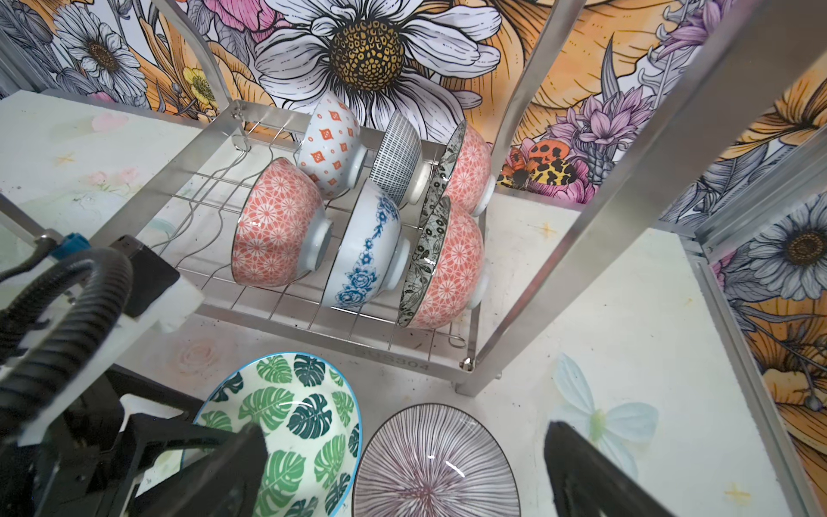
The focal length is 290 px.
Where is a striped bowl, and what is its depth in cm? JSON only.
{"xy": [434, 465], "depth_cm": 23.7}
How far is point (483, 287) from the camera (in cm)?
24.1
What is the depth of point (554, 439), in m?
0.087
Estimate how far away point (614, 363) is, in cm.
31.8
